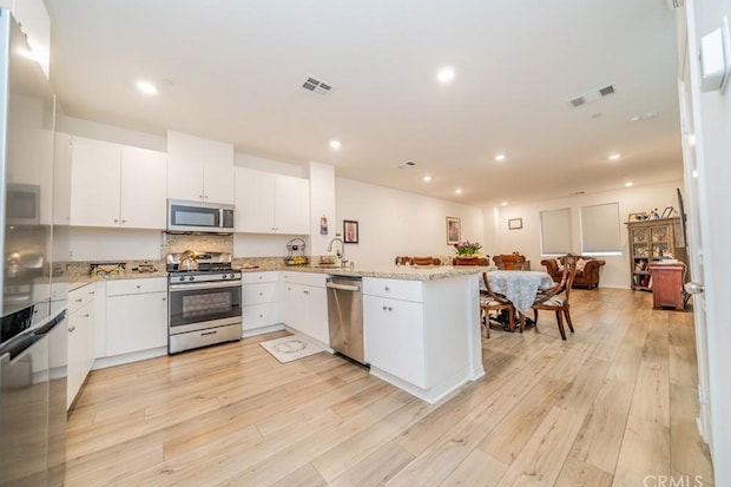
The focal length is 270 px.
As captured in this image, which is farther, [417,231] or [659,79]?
[417,231]

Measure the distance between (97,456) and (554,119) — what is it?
4802 mm

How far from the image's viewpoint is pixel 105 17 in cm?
174

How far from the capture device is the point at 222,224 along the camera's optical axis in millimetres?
3481

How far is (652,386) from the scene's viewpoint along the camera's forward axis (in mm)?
2027

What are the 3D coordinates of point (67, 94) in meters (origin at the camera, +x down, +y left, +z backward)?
(-1.41, 2.81, -2.59)

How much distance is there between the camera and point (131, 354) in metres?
2.83

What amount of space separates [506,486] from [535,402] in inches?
33.5

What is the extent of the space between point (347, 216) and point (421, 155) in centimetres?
194

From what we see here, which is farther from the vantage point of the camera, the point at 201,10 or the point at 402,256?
the point at 402,256

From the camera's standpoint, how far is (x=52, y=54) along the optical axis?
6.72 feet

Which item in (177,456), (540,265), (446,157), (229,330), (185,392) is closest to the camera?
(177,456)

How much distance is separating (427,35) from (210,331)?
360 cm

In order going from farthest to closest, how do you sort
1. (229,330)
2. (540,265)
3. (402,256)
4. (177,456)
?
(540,265) > (402,256) > (229,330) > (177,456)

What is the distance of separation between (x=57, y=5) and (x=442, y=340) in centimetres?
330

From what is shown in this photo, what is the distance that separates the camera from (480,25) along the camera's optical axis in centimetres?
180

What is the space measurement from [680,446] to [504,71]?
274 centimetres

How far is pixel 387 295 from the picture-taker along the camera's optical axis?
216 cm

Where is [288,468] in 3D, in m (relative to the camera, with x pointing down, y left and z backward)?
(1.15, 0.39, -1.40)

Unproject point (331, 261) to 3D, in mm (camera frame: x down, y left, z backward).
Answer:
(260, 497, -4060)

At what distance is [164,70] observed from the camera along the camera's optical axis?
2223 millimetres

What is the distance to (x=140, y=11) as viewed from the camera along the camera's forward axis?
1699 millimetres
